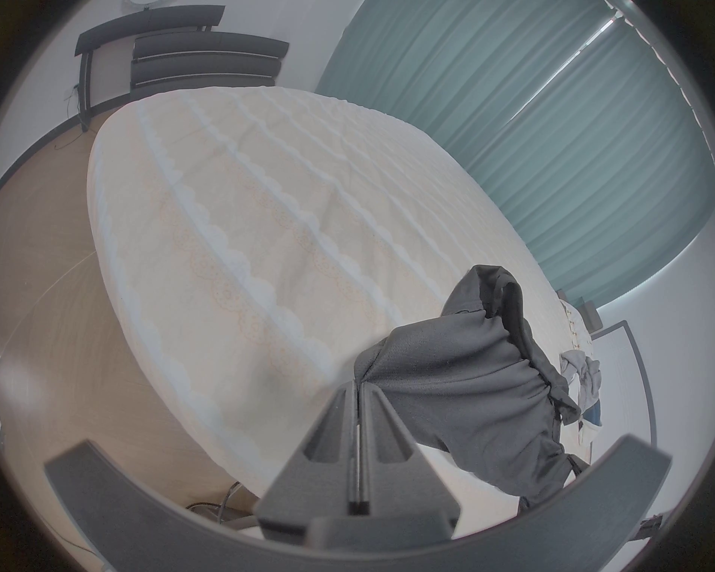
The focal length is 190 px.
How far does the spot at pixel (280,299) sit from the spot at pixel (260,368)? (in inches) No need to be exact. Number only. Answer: 2
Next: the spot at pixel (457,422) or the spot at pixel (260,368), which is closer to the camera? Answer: spot at pixel (260,368)
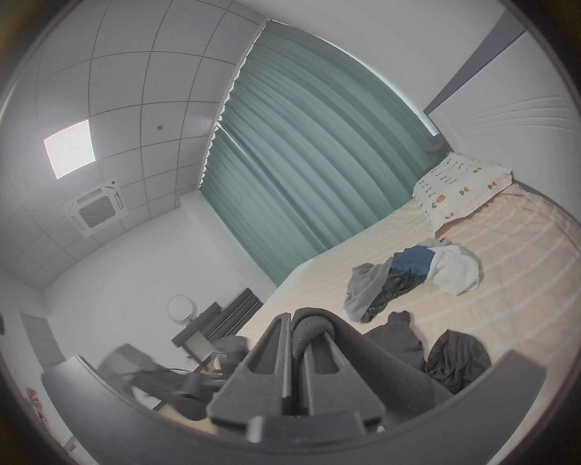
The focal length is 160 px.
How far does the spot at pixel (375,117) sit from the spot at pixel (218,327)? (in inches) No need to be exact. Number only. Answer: 138
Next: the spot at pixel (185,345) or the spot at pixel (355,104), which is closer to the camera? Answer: spot at pixel (355,104)
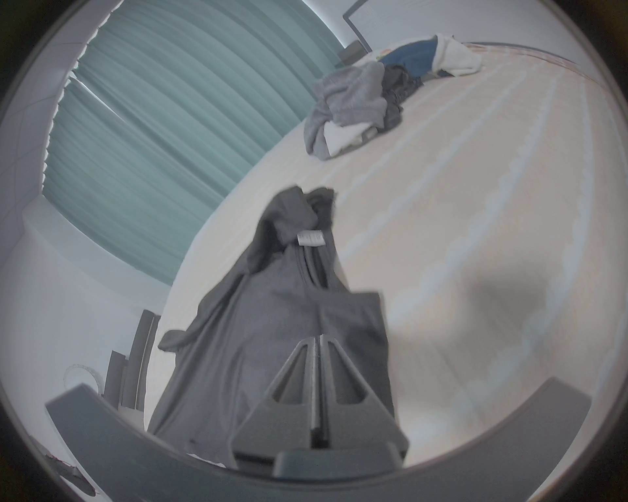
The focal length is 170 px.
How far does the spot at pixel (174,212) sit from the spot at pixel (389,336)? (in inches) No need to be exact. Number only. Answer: 78
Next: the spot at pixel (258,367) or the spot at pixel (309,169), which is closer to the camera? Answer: spot at pixel (258,367)
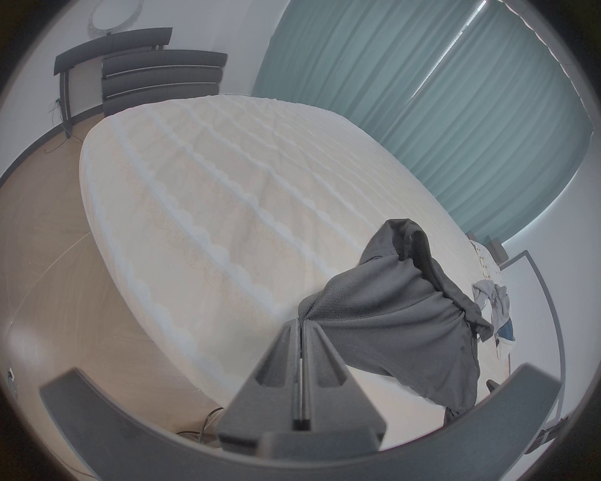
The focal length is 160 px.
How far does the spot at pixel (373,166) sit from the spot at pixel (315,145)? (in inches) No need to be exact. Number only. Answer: 10
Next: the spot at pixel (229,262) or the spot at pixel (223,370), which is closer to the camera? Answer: spot at pixel (223,370)
